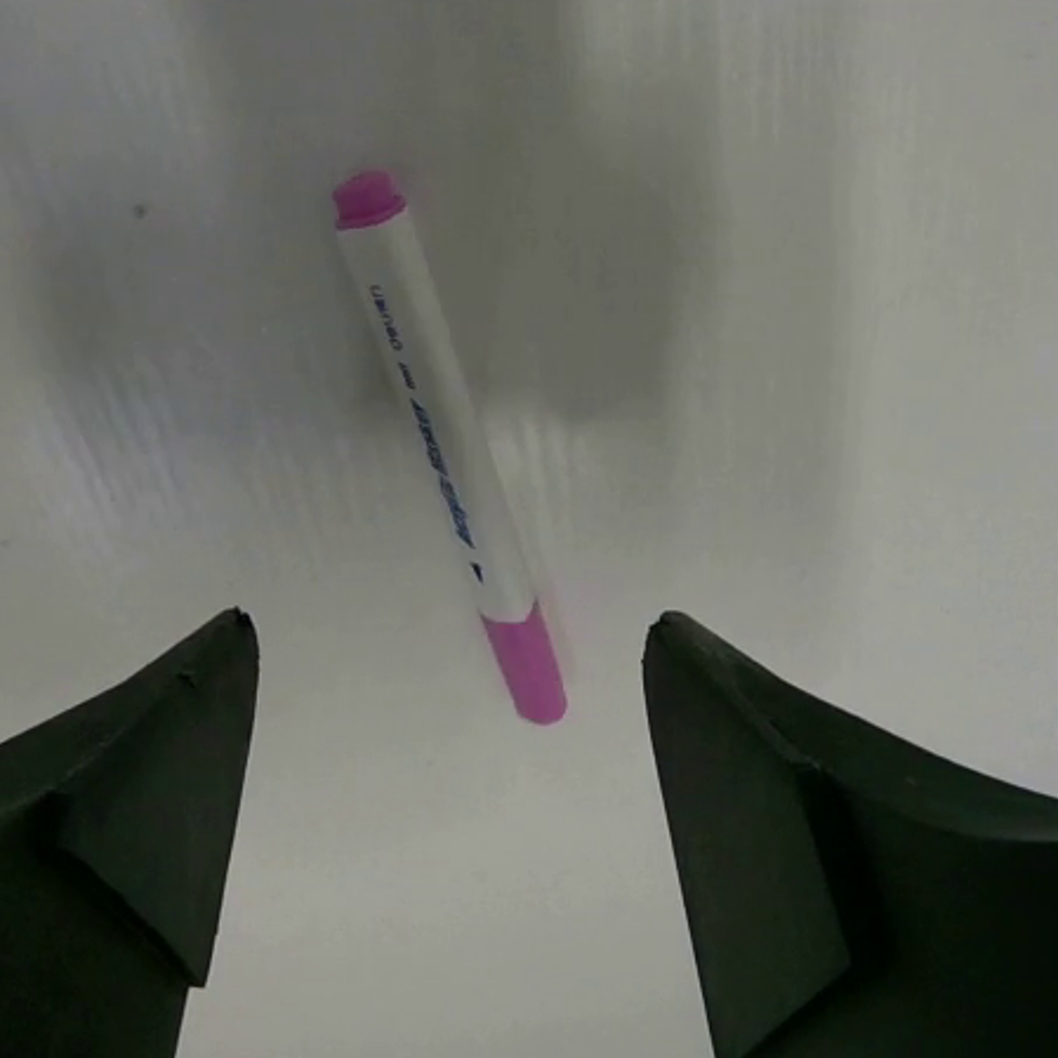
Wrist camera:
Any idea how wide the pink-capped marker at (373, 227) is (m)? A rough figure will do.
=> Around 0.01 metres across.
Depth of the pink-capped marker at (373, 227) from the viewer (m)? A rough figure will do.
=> Depth: 0.16 metres.
